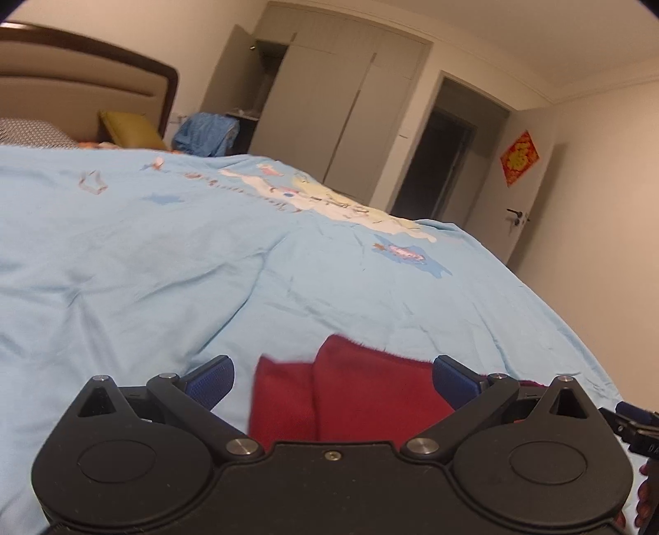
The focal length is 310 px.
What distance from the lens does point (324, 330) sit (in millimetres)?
363

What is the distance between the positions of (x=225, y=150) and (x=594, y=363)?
104.45 inches

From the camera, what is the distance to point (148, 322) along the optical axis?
0.232m

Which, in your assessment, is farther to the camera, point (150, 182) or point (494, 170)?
point (494, 170)

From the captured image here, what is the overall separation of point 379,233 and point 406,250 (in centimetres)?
14.0

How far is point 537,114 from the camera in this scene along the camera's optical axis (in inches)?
73.97

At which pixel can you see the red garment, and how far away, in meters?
(354, 391), 0.270 meters

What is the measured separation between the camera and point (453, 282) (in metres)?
0.763

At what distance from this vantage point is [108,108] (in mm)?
1090

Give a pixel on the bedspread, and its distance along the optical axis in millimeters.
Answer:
[165, 268], 327 millimeters

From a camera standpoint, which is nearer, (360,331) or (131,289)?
(131,289)

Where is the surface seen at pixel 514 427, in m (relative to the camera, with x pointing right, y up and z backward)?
(0.043, -0.035, -0.059)

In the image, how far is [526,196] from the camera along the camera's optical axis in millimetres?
1942

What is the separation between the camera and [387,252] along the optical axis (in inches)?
33.03

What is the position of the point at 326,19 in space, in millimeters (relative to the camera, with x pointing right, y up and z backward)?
(-88, 2543, -2171)

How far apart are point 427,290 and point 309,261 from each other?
0.262 m

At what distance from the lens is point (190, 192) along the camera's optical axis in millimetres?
689

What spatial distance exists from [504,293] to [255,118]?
2758 millimetres

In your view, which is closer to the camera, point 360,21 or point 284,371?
point 284,371
